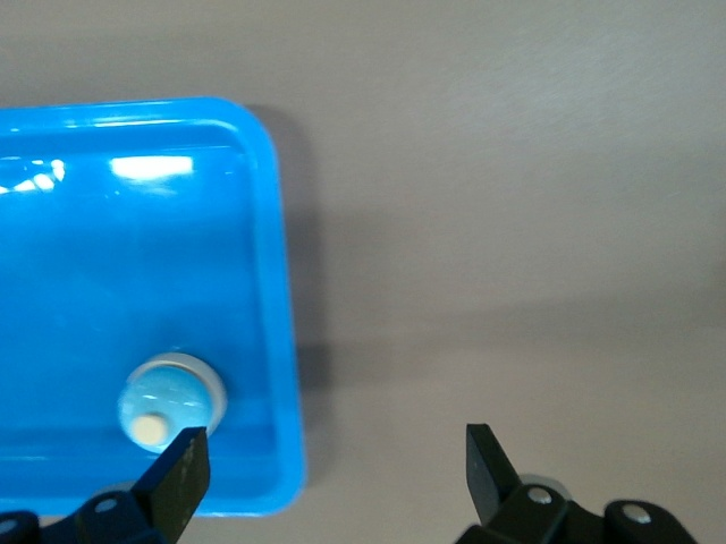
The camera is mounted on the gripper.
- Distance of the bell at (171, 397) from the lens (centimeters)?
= 26.8
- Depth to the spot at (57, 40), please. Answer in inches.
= 10.0
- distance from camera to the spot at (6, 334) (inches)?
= 11.7
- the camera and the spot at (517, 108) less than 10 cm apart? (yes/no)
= No.
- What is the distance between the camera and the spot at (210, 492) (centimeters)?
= 29.4
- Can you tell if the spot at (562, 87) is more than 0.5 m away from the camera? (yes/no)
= No.
